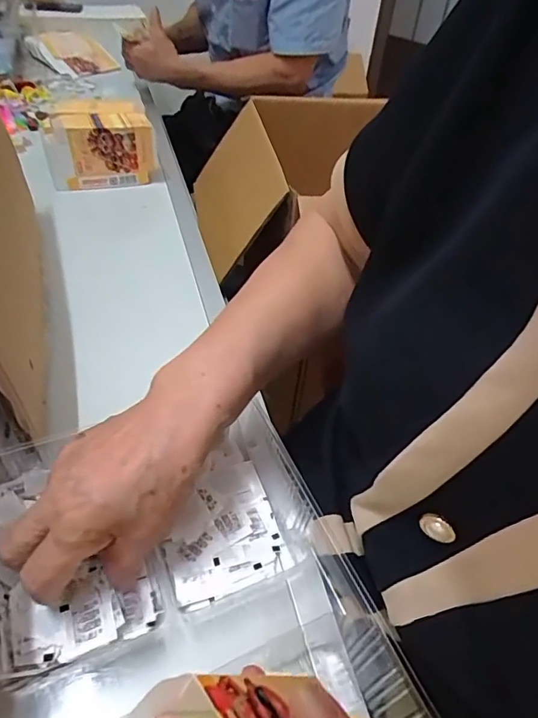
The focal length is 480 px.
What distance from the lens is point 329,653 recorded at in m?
0.298

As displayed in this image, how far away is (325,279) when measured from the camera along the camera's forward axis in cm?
35.4

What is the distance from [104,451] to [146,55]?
94.8 centimetres

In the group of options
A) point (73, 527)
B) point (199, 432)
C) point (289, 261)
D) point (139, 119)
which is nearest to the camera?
point (73, 527)

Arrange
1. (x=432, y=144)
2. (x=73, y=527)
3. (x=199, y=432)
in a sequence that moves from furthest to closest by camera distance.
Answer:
(x=199, y=432), (x=73, y=527), (x=432, y=144)

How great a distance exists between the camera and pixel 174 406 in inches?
11.06

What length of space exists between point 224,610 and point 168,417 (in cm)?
13.8

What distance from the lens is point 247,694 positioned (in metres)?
0.174

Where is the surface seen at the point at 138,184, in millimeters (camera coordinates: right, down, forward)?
(-200, -268, 732)

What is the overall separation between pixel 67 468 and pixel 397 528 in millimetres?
185

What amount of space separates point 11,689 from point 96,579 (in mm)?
69

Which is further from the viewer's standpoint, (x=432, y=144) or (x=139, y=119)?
(x=139, y=119)

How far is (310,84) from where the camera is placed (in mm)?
1058

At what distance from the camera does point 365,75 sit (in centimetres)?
204.0

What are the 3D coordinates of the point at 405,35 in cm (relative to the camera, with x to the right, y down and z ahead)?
(67.5, -160.3, 236.2)

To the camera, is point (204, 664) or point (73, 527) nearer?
point (73, 527)

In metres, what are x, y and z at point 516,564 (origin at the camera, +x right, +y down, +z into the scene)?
(0.100, 0.083, 0.192)

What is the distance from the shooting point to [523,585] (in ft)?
0.617

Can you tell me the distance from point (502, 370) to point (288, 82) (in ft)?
3.106

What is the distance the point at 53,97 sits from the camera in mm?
963

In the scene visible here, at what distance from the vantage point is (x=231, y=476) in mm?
364

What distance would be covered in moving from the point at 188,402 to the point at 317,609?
172mm

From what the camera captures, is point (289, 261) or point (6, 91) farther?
point (6, 91)
